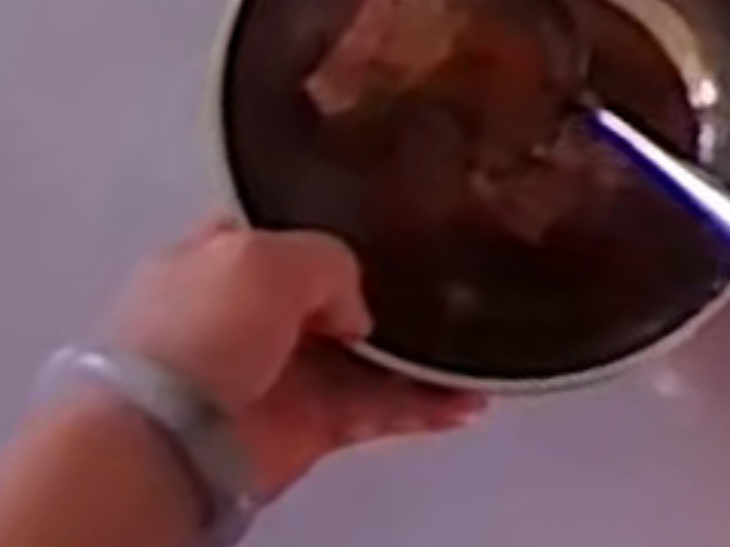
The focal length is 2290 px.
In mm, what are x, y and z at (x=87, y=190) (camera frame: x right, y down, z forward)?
(-112, -34, 944)

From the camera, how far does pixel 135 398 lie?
56.9 cm

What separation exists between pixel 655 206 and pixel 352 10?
4.24 inches

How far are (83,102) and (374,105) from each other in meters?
0.248

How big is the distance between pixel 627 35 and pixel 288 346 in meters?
0.153

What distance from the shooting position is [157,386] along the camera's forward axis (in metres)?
0.573

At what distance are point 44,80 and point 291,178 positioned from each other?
281mm

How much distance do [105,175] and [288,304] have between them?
32.9 cm

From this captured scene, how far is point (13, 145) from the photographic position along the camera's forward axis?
3.053 feet

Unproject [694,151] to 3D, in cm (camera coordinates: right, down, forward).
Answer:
(10.1, -3.8, 69.7)

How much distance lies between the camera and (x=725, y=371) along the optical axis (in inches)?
27.91

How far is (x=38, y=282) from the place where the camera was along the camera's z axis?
967mm

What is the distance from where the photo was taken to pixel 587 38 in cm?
69.2

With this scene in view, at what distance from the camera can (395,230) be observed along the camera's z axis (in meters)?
0.675

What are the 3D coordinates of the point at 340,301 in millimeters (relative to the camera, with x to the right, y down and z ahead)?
(-7, 8, 639)

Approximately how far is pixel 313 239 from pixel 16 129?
32.3 cm

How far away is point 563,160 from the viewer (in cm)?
66.2

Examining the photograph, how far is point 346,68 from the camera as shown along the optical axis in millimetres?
688
